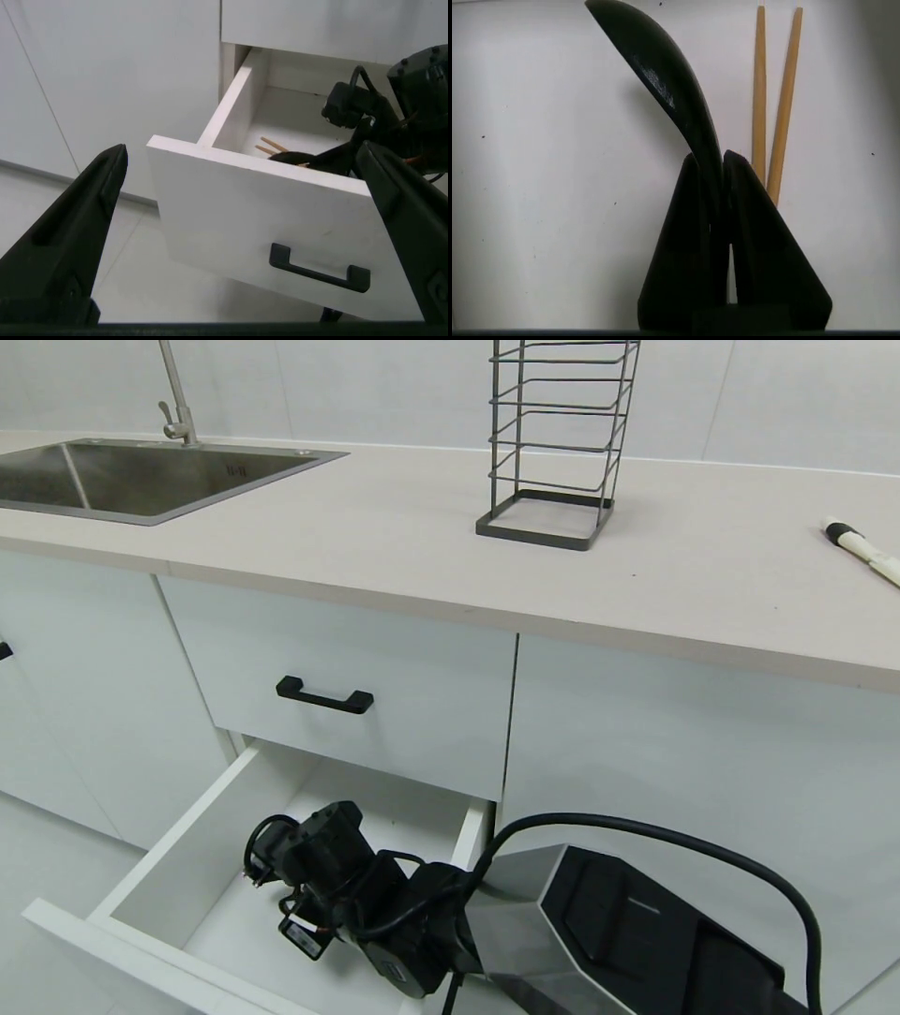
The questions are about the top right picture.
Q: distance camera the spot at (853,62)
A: The spot at (853,62) appears at a camera distance of 6.3 inches.
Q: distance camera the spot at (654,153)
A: The spot at (654,153) appears at a camera distance of 6.3 inches.
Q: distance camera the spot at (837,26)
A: The spot at (837,26) appears at a camera distance of 6.4 inches.
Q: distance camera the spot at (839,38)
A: The spot at (839,38) appears at a camera distance of 6.4 inches.
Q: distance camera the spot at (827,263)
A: The spot at (827,263) appears at a camera distance of 5.9 inches.
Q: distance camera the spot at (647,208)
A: The spot at (647,208) appears at a camera distance of 6.2 inches.
